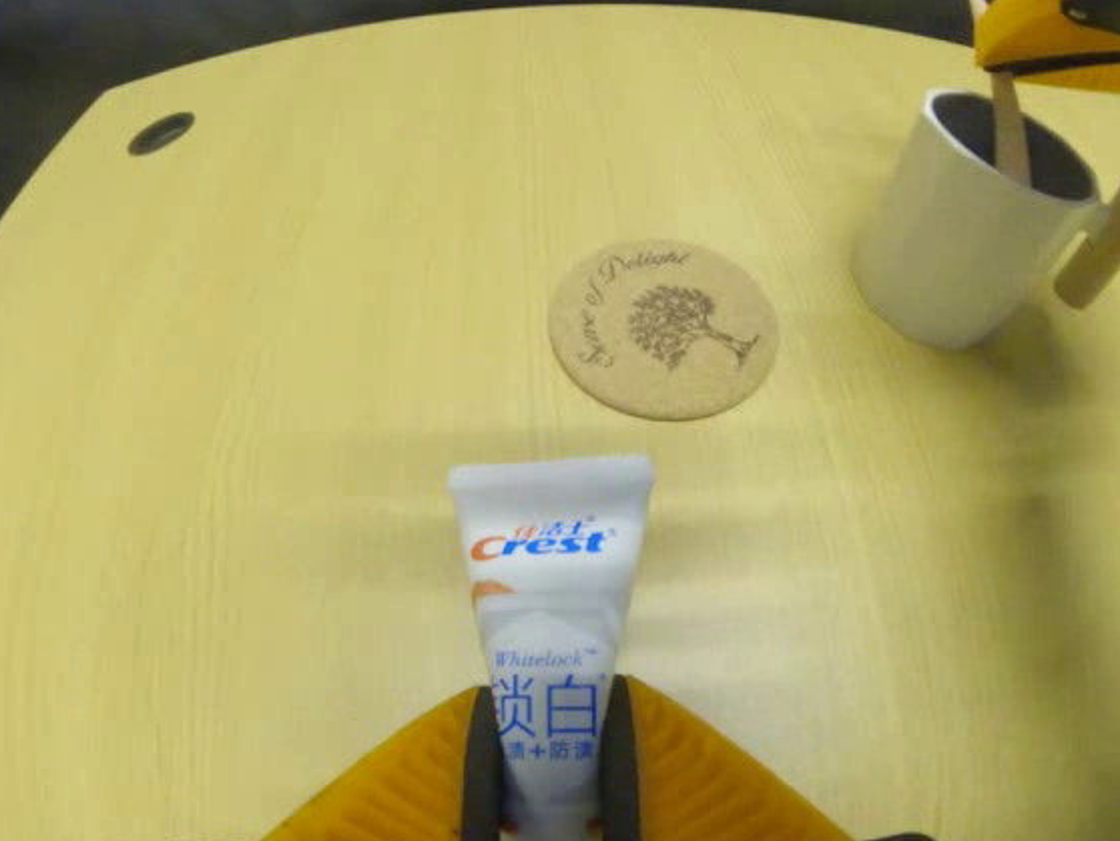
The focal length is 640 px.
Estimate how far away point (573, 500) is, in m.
0.149
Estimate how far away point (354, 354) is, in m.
0.257
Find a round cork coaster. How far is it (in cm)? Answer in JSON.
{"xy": [661, 318], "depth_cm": 25.8}
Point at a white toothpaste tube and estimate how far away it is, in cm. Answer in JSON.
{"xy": [554, 512], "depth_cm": 14.8}
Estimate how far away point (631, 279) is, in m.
0.268
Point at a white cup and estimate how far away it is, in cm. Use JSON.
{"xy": [964, 237], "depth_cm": 19.9}
